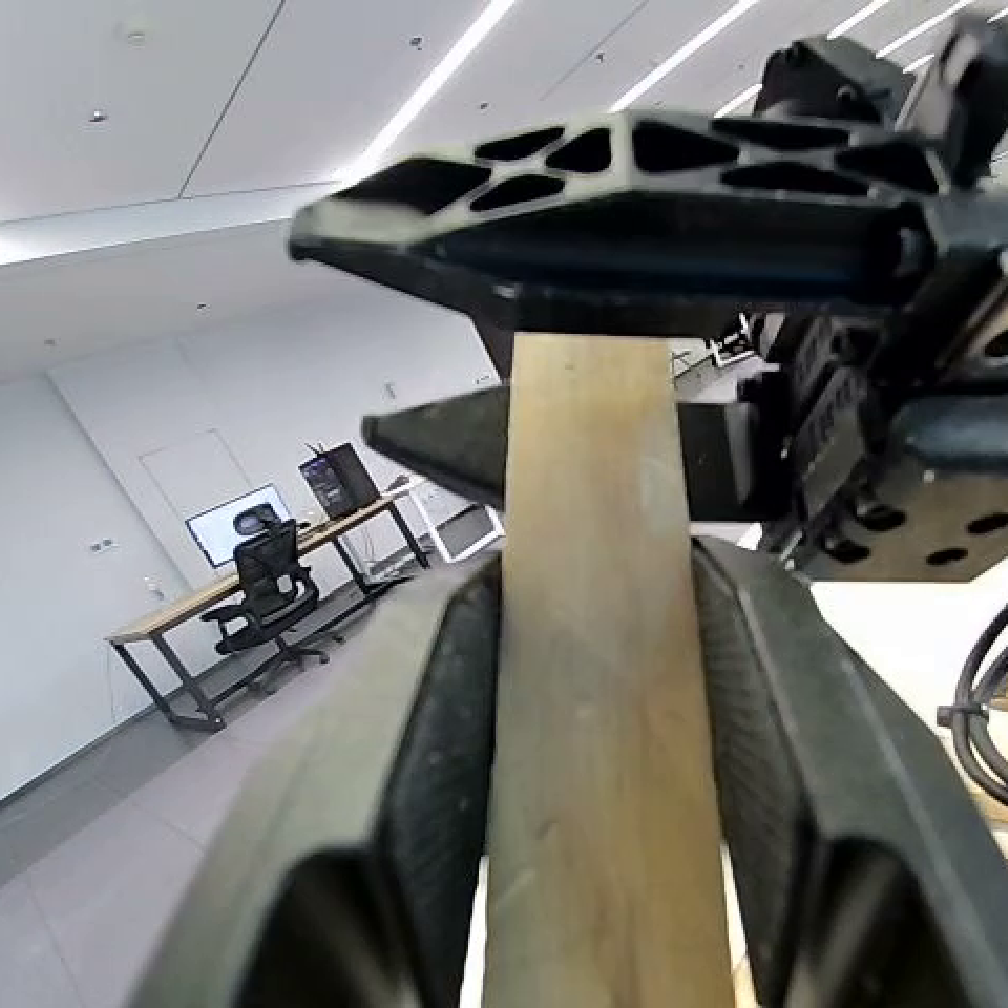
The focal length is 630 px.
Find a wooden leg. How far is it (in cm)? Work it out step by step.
Location: (595, 696)
Edge pixels: (500, 670), (702, 670)
Apparent span = 702 - 500 = 202 px
Real span: about 2.6 cm
Depth = focal length * real span / apparent span = 630 * 2.6 / 202 = 8.1 cm
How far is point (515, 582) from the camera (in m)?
0.089
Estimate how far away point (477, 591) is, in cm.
8.2
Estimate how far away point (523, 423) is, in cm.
9.8
